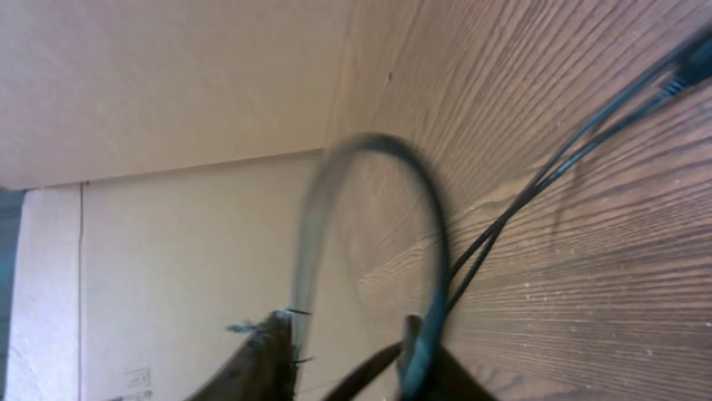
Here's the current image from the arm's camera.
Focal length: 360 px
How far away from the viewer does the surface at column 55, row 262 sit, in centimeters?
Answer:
It's about 87.4 centimeters away.
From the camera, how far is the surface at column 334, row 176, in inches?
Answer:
Its depth is about 37.4 inches.
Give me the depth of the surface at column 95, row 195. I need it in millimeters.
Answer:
It's 945 millimeters away.
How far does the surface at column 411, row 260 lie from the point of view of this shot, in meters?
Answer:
Its depth is about 0.545 meters.
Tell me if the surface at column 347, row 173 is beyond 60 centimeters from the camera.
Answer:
yes
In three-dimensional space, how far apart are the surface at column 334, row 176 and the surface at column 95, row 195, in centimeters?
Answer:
Close to 63.3 centimeters.
